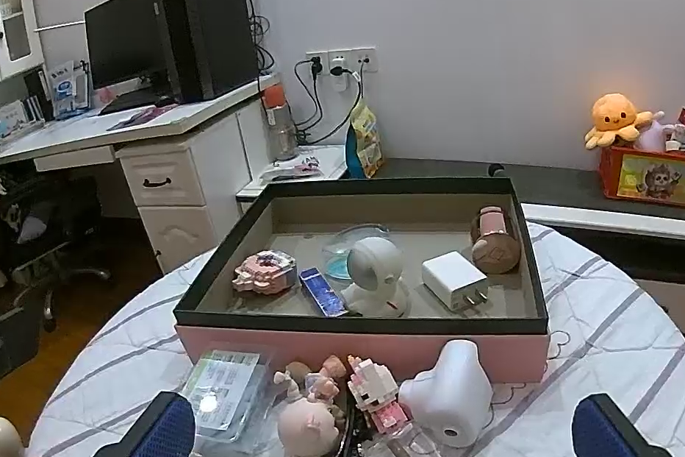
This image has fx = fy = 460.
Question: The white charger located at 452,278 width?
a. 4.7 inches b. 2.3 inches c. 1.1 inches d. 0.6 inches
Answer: b

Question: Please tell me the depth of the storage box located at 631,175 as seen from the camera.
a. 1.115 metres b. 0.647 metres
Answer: a

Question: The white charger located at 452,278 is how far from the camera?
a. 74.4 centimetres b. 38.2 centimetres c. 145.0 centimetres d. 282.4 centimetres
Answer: b

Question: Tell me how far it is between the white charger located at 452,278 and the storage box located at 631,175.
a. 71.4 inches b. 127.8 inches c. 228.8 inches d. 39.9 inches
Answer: d

